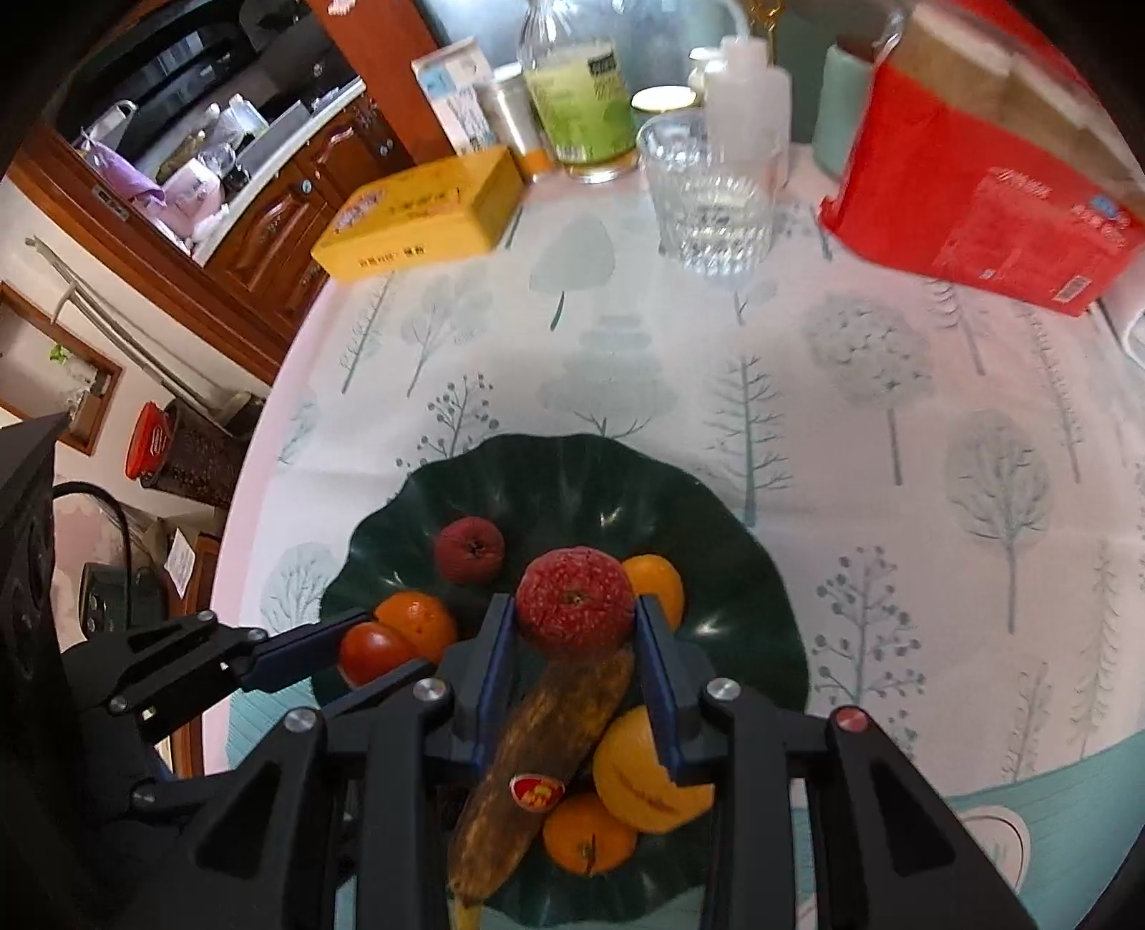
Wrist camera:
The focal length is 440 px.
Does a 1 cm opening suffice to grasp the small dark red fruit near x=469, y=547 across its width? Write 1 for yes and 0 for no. 0
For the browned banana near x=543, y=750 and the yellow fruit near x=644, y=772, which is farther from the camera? the browned banana
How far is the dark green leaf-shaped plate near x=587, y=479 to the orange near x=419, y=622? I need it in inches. roughly 3.9 in
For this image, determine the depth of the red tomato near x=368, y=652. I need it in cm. roughly 13.9 cm
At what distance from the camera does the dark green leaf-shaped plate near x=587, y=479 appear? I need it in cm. roughly 19.7 cm
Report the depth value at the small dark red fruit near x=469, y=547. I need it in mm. roughly 191 mm
